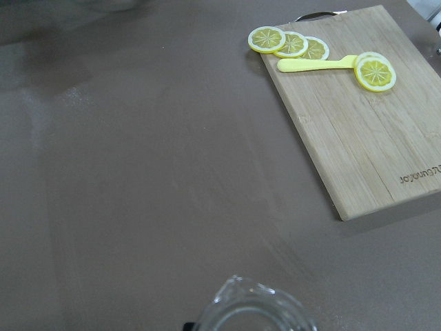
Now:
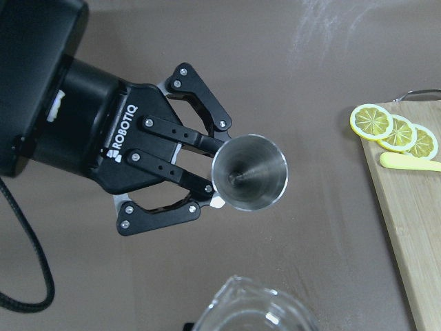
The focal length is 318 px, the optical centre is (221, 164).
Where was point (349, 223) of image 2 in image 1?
[258, 125]
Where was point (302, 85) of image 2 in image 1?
[205, 25]
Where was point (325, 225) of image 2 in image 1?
[236, 129]
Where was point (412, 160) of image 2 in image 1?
[307, 62]
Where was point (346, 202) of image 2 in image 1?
[253, 108]
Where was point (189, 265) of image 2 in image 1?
[105, 180]
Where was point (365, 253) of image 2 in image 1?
[276, 146]
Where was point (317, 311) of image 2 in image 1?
[234, 201]
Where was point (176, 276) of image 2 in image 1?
[92, 192]
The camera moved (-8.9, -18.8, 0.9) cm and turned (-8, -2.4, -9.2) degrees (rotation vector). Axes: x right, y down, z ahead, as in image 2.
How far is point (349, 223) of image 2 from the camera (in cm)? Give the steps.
In image 1: (258, 125)
Lens distortion: small
Without the rotation = (258, 125) rotated by (8, 2.4, 9.2) degrees = (282, 86)
Parallax in y = 86 - 223 = -137 px
Pixels from centre = 86 - 164 = -78 px
Depth = (focal length × move down - pixels from centre × move ahead) / parallax = (318 × (-18.8) - (-78) × 0.9) / (-137) = (-5978.4 - (-70.2)) / (-137) = -5908.2 / (-137) = 43.1 cm
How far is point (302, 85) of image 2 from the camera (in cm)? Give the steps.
In image 1: (205, 25)
Lens distortion: small
Without the rotation = (205, 25) rotated by (8, 2.4, 9.2) degrees = (245, -31)
Parallax in y = -31 - 85 = -116 px
Pixels from centre = -31 - 164 = -195 px
Depth = (focal length × move down - pixels from centre × move ahead) / parallax = (318 × (-18.8) - (-195) × 0.9) / (-116) = (-5978.4 - (-175.5)) / (-116) = -5802.9 / (-116) = 50.0 cm
